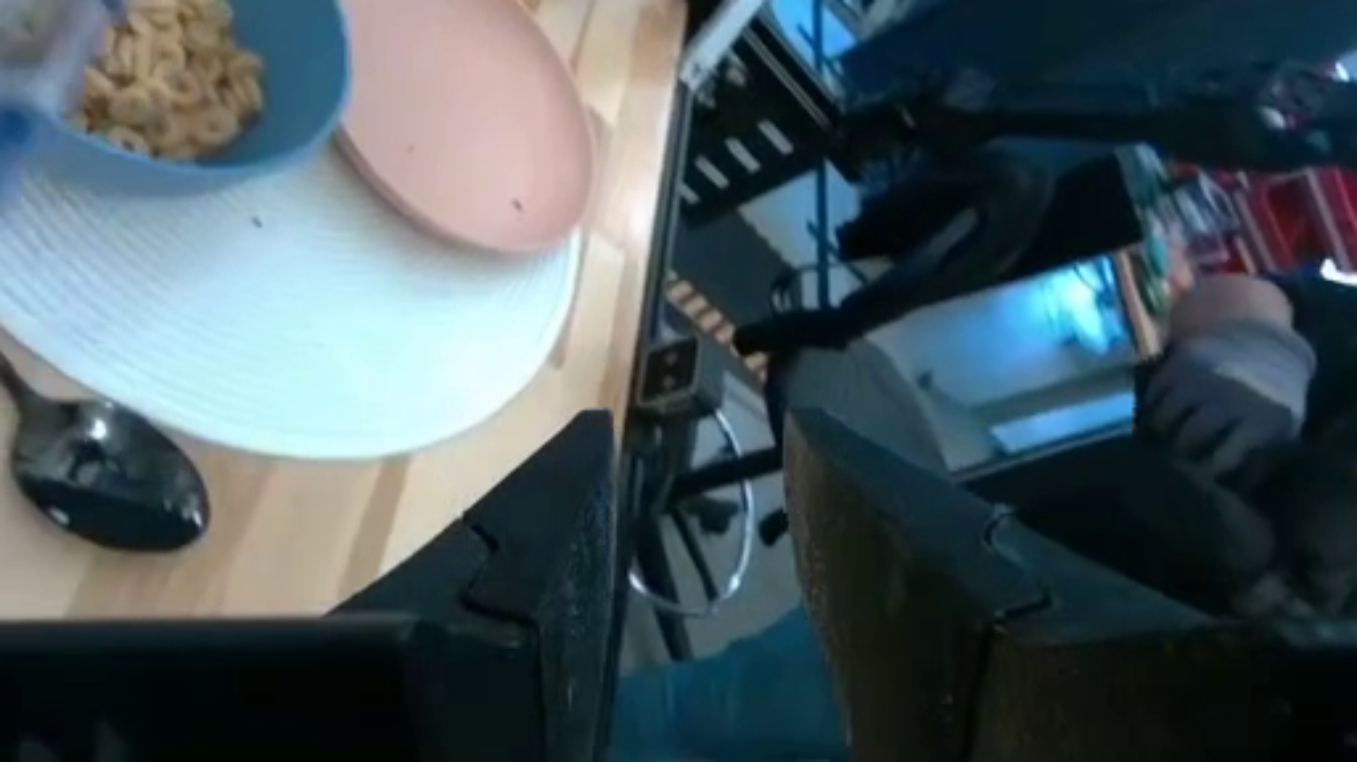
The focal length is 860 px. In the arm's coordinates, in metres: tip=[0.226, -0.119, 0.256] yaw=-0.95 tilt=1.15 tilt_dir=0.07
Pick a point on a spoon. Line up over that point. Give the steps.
Spoon: at (99, 466)
Spot straight below the gripper: (3, 657)
Error right in the picture ~ 0.004 m
Error up in the picture ~ 0.057 m
Picture right, in the arm's axes = (cos(yaw), sin(yaw)) = (cos(-0.95), sin(-0.95)) = (0.582, -0.813)
Picture up, in the arm's axes = (-sin(yaw), cos(yaw)) = (0.813, 0.582)
Move = error right * picture right + error up * picture up = 0.004 * (0.582, -0.813) + 0.057 * (0.813, 0.582) = (0.049, 0.030) m
Target = tip + move = (0.226, -0.119) + (0.049, 0.030) = (0.275, -0.089) m
Distance to move = sqrt(0.049**2 + 0.030**2) = 0.057 m
Already lined up (within 0.02 m)? 0.057 >= 0.02, so no
